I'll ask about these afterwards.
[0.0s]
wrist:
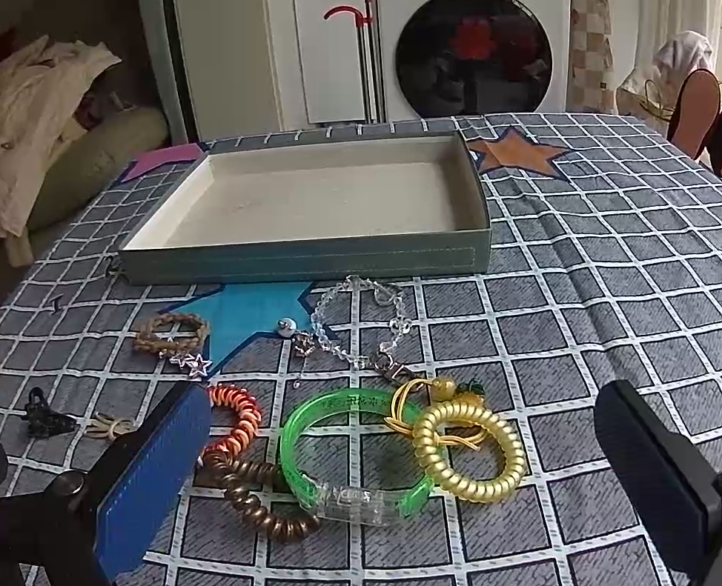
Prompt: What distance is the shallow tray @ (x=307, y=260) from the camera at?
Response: The shallow tray @ (x=307, y=260) sits about 0.318 meters away.

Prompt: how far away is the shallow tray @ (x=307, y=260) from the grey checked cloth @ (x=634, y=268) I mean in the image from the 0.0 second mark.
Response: My estimate is 0.242 meters.

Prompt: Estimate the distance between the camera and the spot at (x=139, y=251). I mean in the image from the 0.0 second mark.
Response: 0.327 meters, roughly.

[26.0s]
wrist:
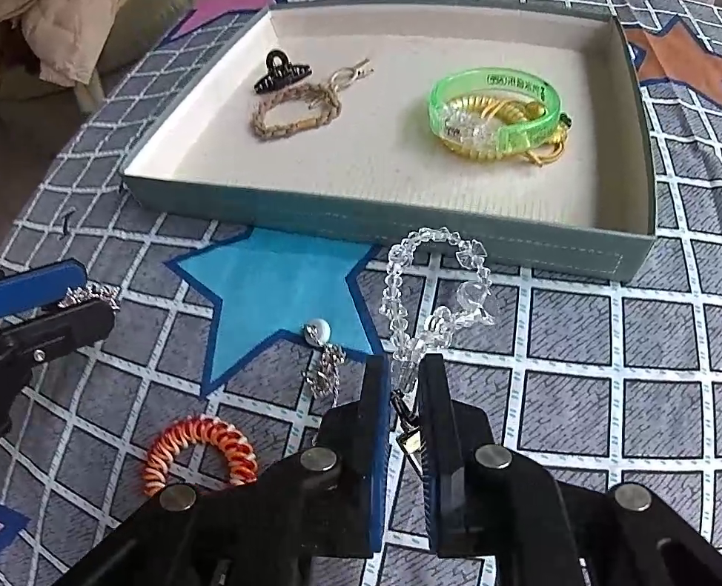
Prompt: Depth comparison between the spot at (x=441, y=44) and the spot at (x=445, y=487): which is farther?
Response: Looks like the spot at (x=441, y=44).

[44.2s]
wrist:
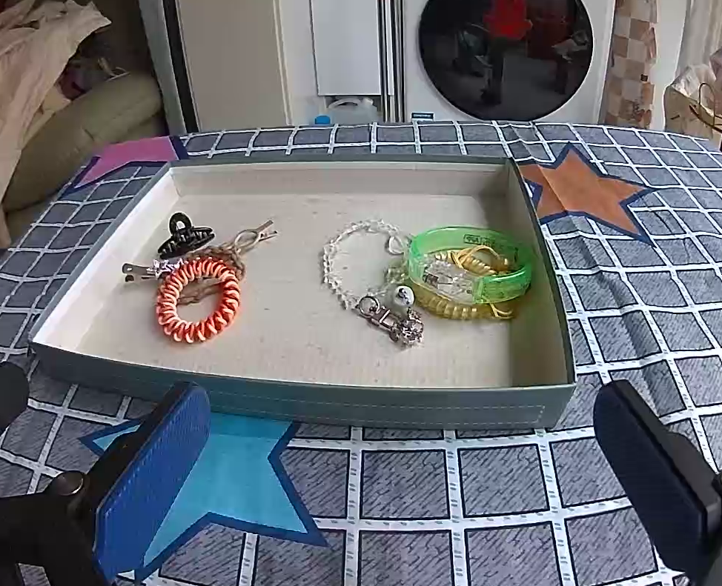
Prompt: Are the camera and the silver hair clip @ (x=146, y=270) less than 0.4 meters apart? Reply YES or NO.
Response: YES.

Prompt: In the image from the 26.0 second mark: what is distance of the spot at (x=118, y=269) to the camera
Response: The camera is 0.251 meters from the spot at (x=118, y=269).

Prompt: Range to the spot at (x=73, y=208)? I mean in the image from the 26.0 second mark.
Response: 0.304 meters or so.

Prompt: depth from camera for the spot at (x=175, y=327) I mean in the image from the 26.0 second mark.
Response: Somewhere near 0.223 meters.

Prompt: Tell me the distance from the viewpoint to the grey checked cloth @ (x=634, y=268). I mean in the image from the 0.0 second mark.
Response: The depth is 0.297 meters.

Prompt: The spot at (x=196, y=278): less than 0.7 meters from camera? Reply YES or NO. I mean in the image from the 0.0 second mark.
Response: YES.

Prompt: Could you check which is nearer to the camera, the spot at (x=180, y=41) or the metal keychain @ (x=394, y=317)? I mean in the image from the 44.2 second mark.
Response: The metal keychain @ (x=394, y=317) is closer.

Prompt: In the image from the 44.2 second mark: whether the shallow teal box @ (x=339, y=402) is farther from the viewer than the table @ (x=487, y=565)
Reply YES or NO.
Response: YES.

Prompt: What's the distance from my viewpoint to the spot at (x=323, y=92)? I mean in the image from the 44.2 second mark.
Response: 1.299 meters from the camera.

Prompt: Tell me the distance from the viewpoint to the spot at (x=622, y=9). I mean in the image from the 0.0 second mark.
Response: Somewhere near 1.151 meters.

